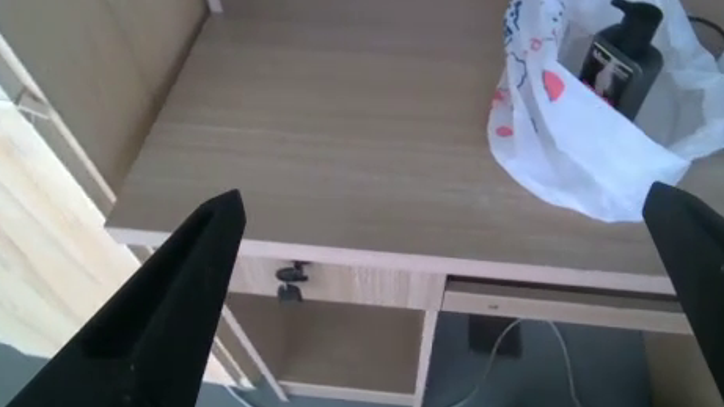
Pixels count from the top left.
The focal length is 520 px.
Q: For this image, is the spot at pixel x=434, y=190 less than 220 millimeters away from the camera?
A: No
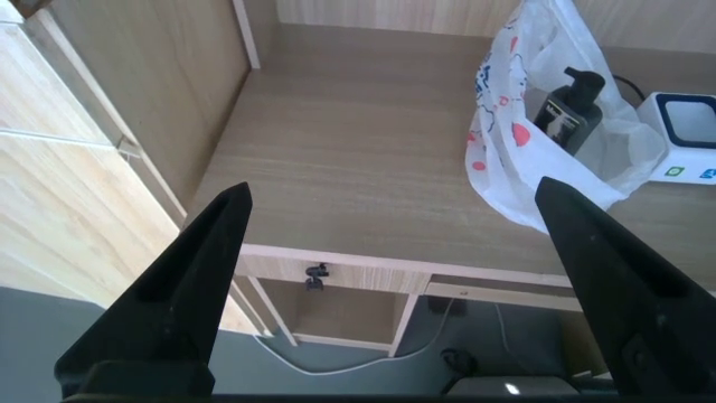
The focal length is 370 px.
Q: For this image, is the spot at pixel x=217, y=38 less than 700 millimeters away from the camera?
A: Yes
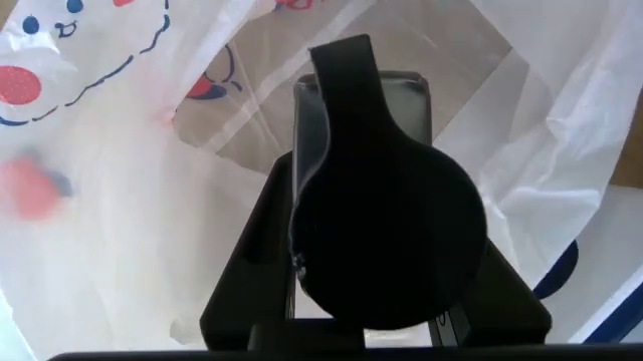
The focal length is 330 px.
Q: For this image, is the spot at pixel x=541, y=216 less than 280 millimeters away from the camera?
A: Yes
